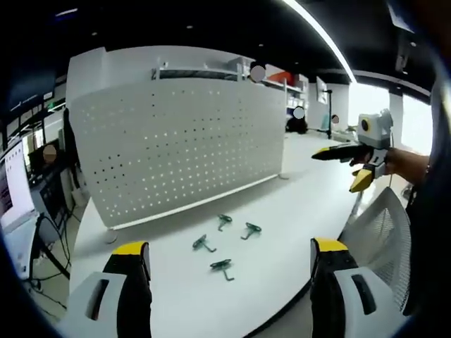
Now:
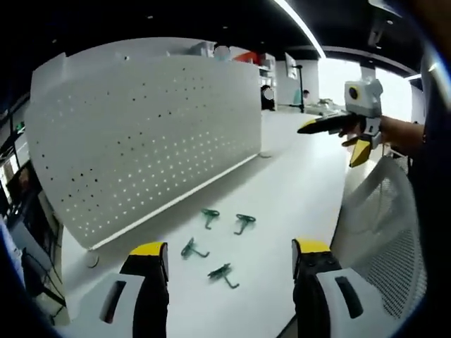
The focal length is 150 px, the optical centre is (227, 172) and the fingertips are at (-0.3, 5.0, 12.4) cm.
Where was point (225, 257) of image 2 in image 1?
[228, 255]
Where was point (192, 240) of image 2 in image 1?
[204, 237]
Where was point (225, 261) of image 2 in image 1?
[227, 257]
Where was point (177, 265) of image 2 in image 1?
[186, 254]
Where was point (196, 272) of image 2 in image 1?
[201, 263]
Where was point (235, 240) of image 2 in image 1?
[240, 243]
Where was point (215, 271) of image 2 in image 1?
[216, 263]
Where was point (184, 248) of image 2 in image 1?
[195, 242]
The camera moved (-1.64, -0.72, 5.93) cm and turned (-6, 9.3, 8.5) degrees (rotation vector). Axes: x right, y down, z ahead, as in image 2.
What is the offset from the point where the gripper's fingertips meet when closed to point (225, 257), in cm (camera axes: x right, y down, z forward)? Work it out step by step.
Match in image 1: (228, 255)
Lens distortion: noticeable, but triangulation still works here
Corrected for the turn = (228, 255) rotated by (6, -9.3, -8.5) degrees = (215, 237)
Shift in y = 237 − 257 = -20 px
Pixels from centre = 237 − 172 = 65 px
Depth = (focal length × move down − pixels from centre × move ahead) / shift = (150 × (-0.72) − 65 × 5.93) / (-20) = (-108 − 385.45) / (-20) = -493.45 / (-20) = 24.7 cm
Right of the camera ≈ -0.4 cm
Down from the camera ≈ 15.9 cm
Offset = (right, down, depth) − fingertips = (-0.4, 15.9, 24.7) − (-0.3, 5.0, 12.4) = (-0.1, 10.9, 12.3) cm
Is that point where the fingertips would close? no
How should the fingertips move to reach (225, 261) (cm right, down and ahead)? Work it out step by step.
Match in image 1: (227, 257)
Lens distortion: noticeable, but triangulation still works here
Corrected for the turn = (227, 257) rotated by (6, -9.3, -8.5) degrees = (214, 239)
Shift in y = 239 − 261 = -22 px
Pixels from centre = 239 − 172 = 67 px
Depth = (focal length × move down − pixels from centre × move ahead) / shift = (150 × (-0.72) − 67 × 5.93) / (-22) = (-108 − 397.31) / (-22) = -505.31 / (-22) = 23.0 cm
Right of the camera ≈ -0.4 cm
Down from the camera ≈ 15.6 cm
Offset = (right, down, depth) − fingertips = (-0.4, 15.6, 23.0) − (-0.3, 5.0, 12.4) = (-0.1, 10.6, 10.6) cm
Is that point where the fingertips would close? no
